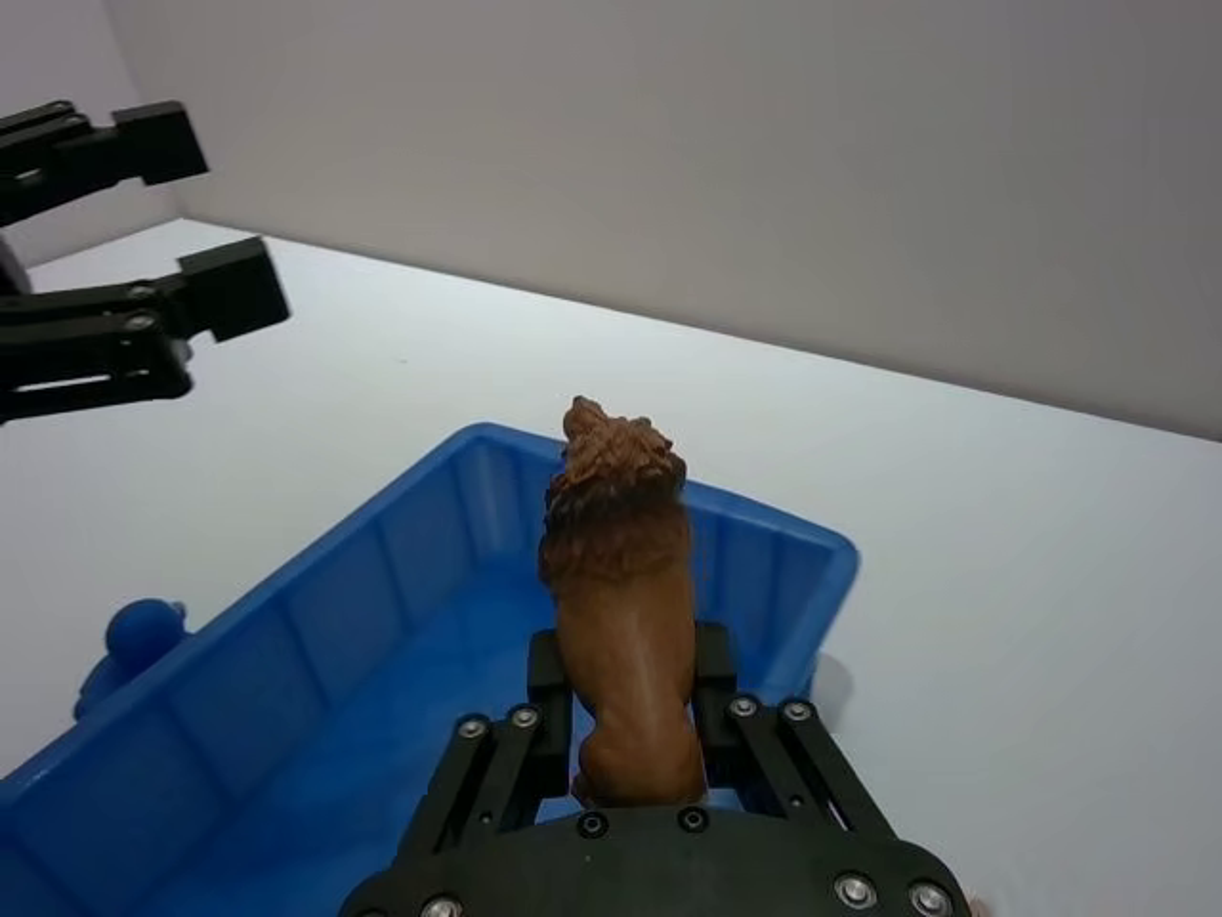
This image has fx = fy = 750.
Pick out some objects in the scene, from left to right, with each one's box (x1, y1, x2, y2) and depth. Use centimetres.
- blue plastic bin: [0, 424, 857, 917], 28.1 cm
- blue rubber duck: [73, 598, 189, 720], 29.4 cm

